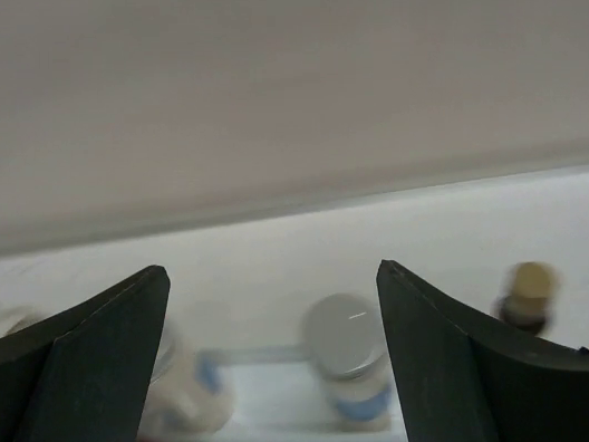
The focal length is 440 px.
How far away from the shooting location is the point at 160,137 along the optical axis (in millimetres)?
529

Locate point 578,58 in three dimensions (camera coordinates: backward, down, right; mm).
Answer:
(-428, -159, 278)

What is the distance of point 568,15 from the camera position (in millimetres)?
393

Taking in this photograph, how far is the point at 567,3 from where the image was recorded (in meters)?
0.386

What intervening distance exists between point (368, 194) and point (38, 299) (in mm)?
468

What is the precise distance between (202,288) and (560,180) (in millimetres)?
440

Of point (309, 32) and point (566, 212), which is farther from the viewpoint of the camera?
point (566, 212)

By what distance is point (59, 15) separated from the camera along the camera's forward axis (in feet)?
1.340

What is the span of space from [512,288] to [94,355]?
0.287 metres

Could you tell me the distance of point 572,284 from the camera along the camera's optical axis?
42.9 centimetres

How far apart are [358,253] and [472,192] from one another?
0.518 ft

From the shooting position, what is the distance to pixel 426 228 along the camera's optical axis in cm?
51.1

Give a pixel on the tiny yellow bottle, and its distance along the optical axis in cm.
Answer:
(525, 292), 28.7 cm

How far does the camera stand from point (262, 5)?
396 millimetres

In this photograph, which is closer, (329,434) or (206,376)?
(206,376)

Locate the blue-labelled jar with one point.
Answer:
[346,352]

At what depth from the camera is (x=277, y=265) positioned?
0.530 metres

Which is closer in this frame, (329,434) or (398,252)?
(329,434)

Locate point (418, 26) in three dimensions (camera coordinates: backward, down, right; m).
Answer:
(-0.407, -0.182, 0.116)
